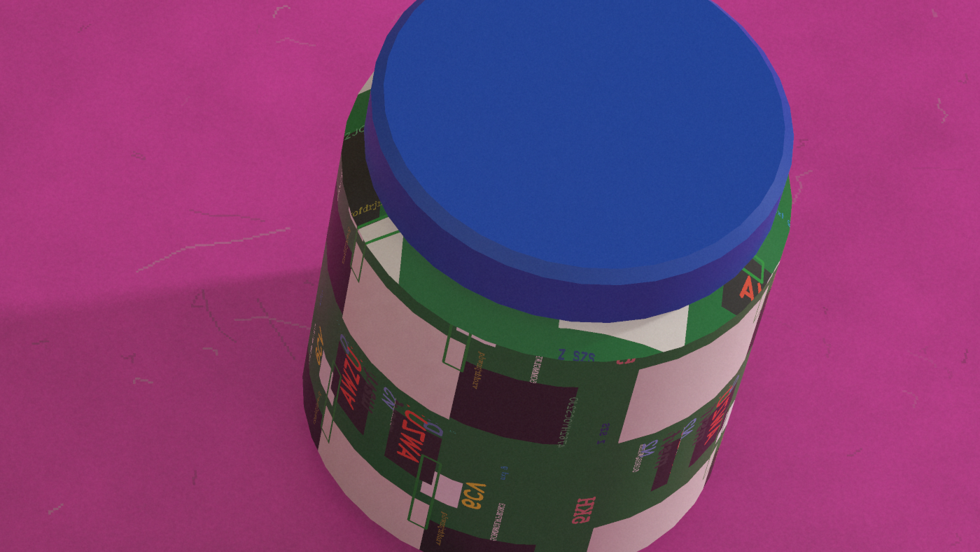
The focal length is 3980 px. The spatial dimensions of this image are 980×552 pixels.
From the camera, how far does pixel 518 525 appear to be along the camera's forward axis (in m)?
0.735

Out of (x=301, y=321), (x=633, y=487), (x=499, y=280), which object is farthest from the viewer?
(x=301, y=321)

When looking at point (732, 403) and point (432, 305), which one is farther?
point (732, 403)

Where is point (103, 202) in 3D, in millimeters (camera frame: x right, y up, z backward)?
(-77, 15, -796)

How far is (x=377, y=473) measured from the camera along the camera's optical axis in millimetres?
741

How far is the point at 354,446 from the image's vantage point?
74.2 centimetres

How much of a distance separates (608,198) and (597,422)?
0.144ft

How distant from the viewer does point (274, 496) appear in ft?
2.492

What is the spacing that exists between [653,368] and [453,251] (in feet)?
0.141

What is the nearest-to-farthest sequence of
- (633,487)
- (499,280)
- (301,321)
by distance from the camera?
(499,280) < (633,487) < (301,321)

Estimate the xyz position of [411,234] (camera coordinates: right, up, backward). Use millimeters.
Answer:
(-14, 7, -693)

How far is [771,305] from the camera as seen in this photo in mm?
804

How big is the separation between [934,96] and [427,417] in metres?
0.176

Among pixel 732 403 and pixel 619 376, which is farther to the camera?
pixel 732 403

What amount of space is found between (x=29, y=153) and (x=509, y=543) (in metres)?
0.136

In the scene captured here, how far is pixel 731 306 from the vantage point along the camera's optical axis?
0.704m

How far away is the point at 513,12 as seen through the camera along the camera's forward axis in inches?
28.09

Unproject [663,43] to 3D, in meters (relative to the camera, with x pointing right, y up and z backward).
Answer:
(0.031, 0.042, -0.714)

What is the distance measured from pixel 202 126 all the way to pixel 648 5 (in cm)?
12.8

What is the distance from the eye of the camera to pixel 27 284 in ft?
2.563

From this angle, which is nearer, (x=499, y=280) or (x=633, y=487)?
(x=499, y=280)

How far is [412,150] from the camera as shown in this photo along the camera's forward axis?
2.268ft

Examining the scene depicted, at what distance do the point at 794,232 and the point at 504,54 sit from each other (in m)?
0.128
